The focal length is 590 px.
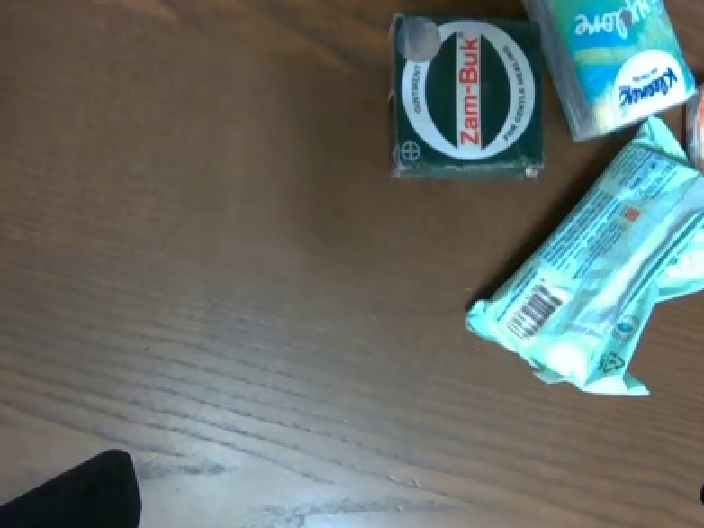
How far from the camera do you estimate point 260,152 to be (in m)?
0.259

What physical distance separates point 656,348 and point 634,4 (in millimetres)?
154

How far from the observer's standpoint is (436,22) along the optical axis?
23.5 centimetres

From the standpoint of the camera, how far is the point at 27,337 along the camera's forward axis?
0.844ft

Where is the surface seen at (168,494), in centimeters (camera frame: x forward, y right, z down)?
(25.9, -7.8, 9.9)

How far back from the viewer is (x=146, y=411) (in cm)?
25.8

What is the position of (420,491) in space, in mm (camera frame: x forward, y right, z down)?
(261, 32, 103)

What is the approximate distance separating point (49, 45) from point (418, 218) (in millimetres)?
169

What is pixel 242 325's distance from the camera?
25.9 cm

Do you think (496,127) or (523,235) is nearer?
(496,127)

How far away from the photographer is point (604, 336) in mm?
223

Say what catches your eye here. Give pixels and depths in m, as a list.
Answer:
- packets (613, 267): 0.230 m

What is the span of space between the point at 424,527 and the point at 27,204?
22.0 centimetres

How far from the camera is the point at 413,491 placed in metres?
0.261

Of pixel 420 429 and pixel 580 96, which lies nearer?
pixel 580 96

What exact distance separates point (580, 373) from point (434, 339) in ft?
0.217

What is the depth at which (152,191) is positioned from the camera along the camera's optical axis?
0.258m
